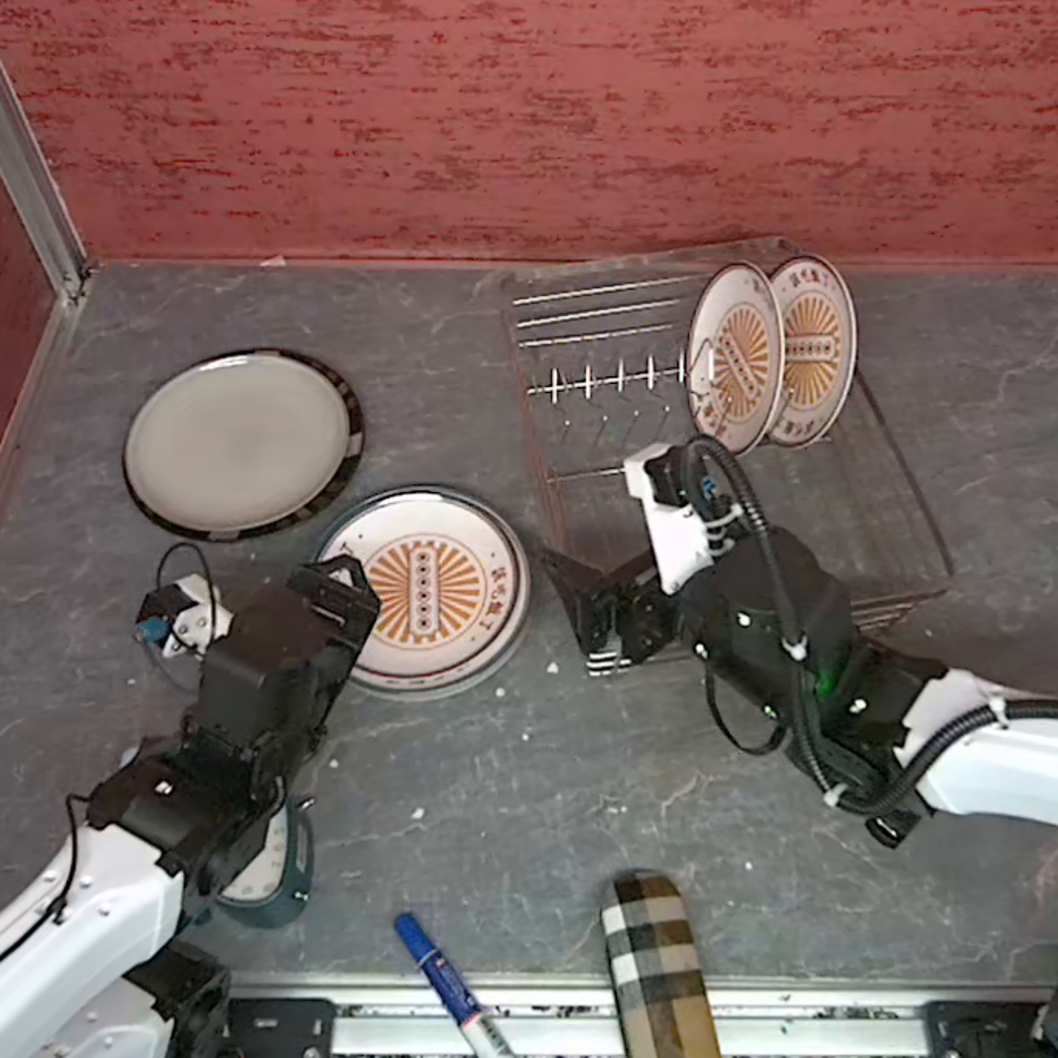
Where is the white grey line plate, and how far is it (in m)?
(250, 441), 1.057 m
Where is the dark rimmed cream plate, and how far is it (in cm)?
(230, 444), 105.6 cm
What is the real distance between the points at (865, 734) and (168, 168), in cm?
90.8
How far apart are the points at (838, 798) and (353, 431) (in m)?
0.60
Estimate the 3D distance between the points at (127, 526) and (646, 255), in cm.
60.2
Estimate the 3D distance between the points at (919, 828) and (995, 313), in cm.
58.6
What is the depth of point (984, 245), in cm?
128.3
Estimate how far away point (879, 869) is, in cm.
84.2
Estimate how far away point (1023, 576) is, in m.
1.01
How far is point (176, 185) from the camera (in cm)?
120.3
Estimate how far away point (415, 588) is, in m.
0.96
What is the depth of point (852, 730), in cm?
63.1
